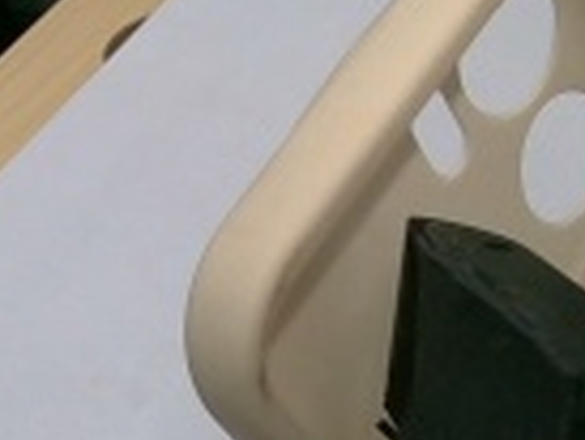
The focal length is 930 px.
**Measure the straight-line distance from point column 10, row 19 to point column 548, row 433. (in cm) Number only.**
92.4

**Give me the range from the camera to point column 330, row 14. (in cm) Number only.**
44.1

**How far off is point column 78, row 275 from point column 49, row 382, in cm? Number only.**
5.0

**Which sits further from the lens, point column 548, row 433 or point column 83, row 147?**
point column 83, row 147

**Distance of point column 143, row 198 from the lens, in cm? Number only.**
39.0

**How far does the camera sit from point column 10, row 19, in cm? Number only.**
92.2

